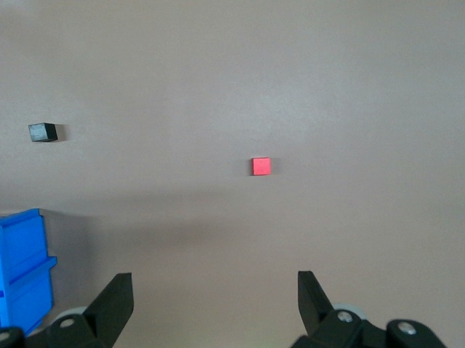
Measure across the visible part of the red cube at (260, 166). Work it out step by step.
Real size ~ 4.3 cm
Opposite edges: (251, 166), (271, 166)
Size in pixels = 271 - 251 = 20 px
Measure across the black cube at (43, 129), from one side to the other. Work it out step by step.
Real size ~ 4.0 cm
Opposite edges: (43, 122), (43, 141)
Size in pixels = 141 - 122 = 19 px
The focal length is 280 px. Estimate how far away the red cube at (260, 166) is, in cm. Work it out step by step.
Distance = focal length * real size / size in pixels = 280 * 4.3 / 20 = 60.2 cm
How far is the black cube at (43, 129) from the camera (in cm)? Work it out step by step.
Distance = focal length * real size / size in pixels = 280 * 4.0 / 19 = 58.9 cm
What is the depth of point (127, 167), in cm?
62.9
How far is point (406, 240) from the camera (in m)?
0.651
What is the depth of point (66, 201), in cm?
63.5
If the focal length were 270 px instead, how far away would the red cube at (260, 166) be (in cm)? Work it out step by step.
Distance = focal length * real size / size in pixels = 270 * 4.3 / 20 = 58.0 cm
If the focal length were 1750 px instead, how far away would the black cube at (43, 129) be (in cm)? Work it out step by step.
Distance = focal length * real size / size in pixels = 1750 * 4.0 / 19 = 368.4 cm
